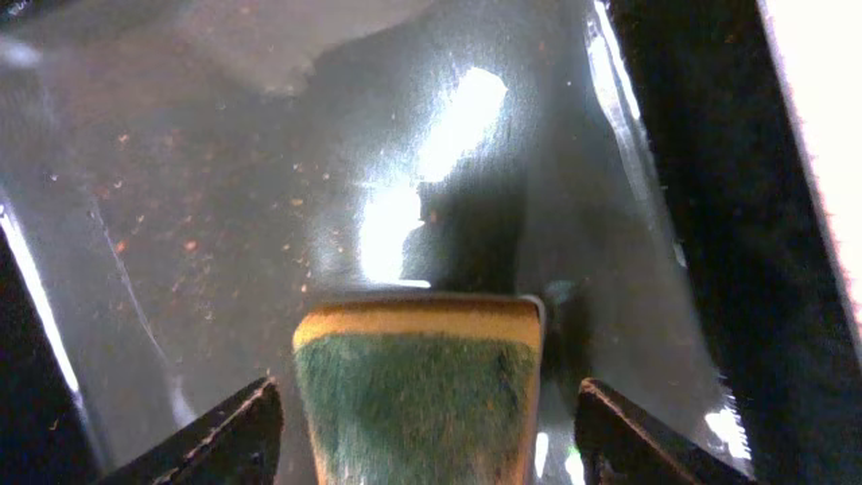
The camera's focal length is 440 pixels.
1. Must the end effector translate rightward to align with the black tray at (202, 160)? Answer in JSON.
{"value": false}
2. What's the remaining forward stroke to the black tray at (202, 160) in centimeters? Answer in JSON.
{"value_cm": 4.6}
